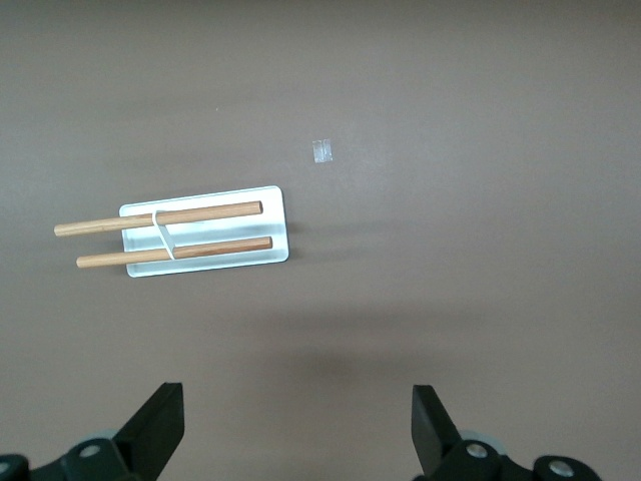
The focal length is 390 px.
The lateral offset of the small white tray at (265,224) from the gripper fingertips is 0.071 m left.
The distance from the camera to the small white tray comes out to 0.544 m.
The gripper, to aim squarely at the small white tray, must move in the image up.
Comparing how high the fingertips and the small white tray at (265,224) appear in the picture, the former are lower.
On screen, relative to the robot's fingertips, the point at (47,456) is lower.
